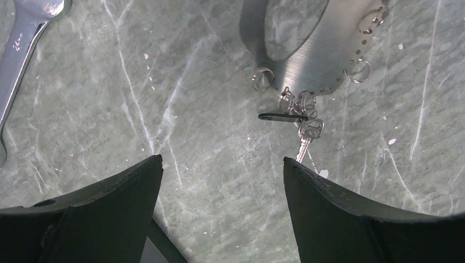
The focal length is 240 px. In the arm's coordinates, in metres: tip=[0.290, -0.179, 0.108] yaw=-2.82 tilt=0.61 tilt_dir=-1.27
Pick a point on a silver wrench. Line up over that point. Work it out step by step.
Silver wrench: pixel (22, 44)
Going straight down, the gripper lands at: (224, 124)
Error right in the picture ≈ -0.185 m
Error up in the picture ≈ 0.074 m
Picture right, in the arm's axes = (cos(yaw), sin(yaw)) = (cos(-2.82), sin(-2.82)) = (-0.949, -0.316)
Picture up, in the arm's axes = (-sin(yaw), cos(yaw)) = (0.316, -0.949)
Move = error right × picture right + error up × picture up = -0.185 × (-0.949, -0.316) + 0.074 × (0.316, -0.949) = (0.199, -0.012) m
Goal = tip + move = (0.290, -0.179) + (0.199, -0.012) = (0.489, -0.191) m
Length of the move = √(0.199² + (-0.012)²) = 0.199 m
Already lined up (within 0.02 m)? 0.199 ≥ 0.02, so no
